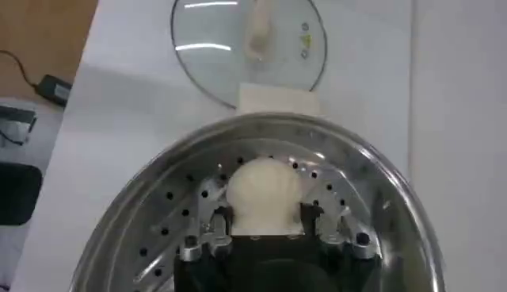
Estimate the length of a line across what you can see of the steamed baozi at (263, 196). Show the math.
Actual size ≈ 6.4 cm
Edges: (226, 196), (302, 196)
Apparent size = 302 - 226 = 76 px
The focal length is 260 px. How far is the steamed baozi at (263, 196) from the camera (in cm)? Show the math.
Depth = focal length * actual size / apparent size = 260 * 6.4 / 76 = 21.9 cm
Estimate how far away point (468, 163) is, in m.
0.470
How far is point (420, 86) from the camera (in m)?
0.530
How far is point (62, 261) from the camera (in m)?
0.345
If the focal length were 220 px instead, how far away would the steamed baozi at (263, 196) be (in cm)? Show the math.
Depth = focal length * actual size / apparent size = 220 * 6.4 / 76 = 18.5 cm
